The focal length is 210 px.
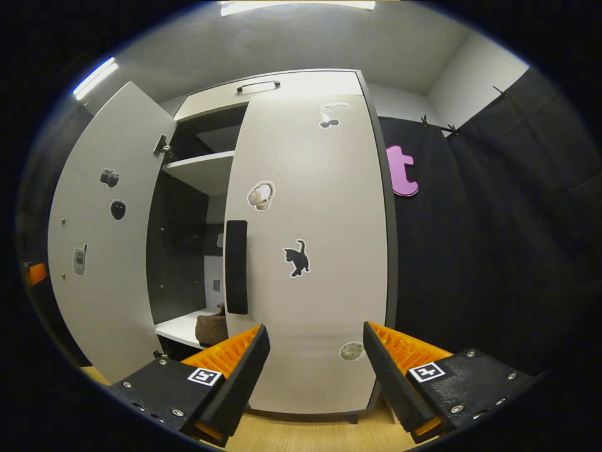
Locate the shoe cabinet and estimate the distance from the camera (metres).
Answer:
[285,85], 0.368 metres

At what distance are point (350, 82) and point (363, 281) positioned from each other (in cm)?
49.1

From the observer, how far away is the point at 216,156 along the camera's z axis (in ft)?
1.22

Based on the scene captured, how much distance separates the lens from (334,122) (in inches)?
12.38

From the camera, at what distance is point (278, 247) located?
0.28 m

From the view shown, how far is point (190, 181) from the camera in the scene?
49.6 centimetres

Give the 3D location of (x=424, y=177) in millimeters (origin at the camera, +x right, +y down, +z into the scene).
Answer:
(531, -245, 723)

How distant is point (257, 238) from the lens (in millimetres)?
285

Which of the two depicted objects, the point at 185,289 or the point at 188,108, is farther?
the point at 185,289

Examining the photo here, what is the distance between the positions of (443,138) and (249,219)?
1.04 meters

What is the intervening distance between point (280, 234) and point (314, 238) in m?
0.05

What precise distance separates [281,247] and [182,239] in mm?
392

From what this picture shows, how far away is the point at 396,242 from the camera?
0.26 meters

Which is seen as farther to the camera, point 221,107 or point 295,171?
point 221,107

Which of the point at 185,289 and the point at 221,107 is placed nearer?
the point at 221,107

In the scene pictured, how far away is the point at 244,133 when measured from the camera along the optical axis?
33.3 centimetres

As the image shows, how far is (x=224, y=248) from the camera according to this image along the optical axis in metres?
0.25

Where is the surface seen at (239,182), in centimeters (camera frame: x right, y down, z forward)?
(-10.2, -8.1, 30.9)
